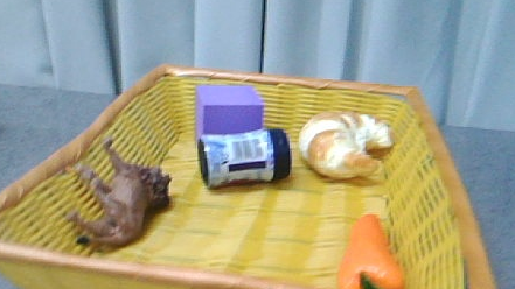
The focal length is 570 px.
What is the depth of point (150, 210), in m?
0.475
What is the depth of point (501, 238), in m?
0.484
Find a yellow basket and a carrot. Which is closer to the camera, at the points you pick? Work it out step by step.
Yellow basket: pixel (221, 246), depth ≈ 43.4 cm
Carrot: pixel (369, 256), depth ≈ 35.5 cm
Depths: 35.5 < 43.4
Answer: carrot
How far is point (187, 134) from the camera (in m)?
0.613
